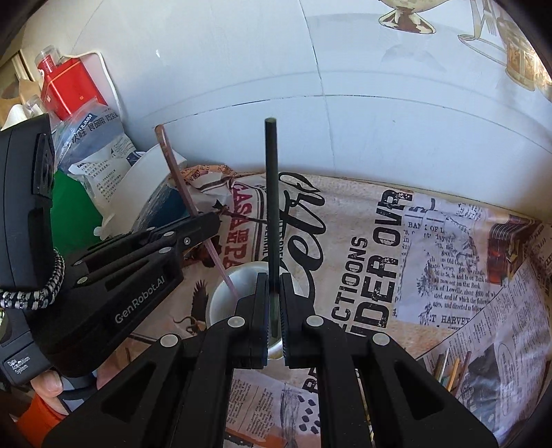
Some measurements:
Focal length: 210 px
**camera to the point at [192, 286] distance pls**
about 31.0 centimetres

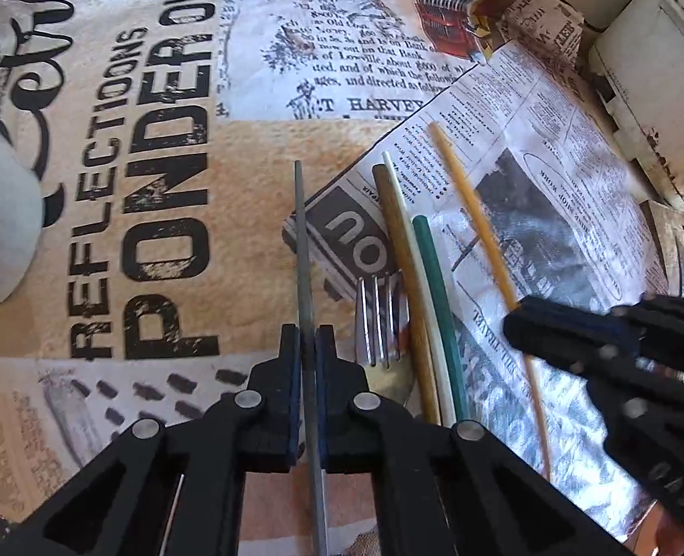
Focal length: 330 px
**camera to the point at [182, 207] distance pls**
about 13.0 centimetres

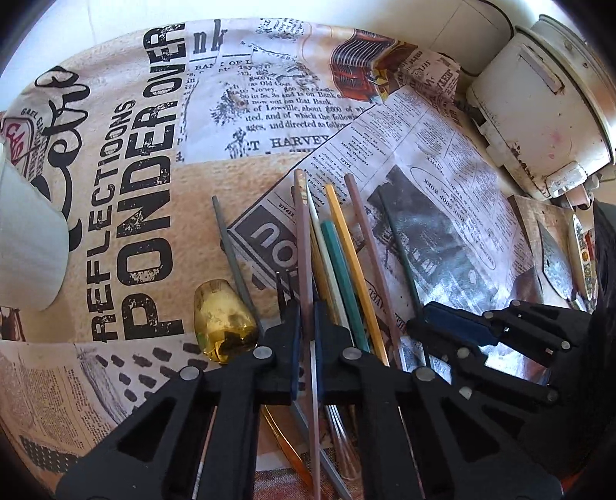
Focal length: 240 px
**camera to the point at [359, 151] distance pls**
about 17.9 centimetres

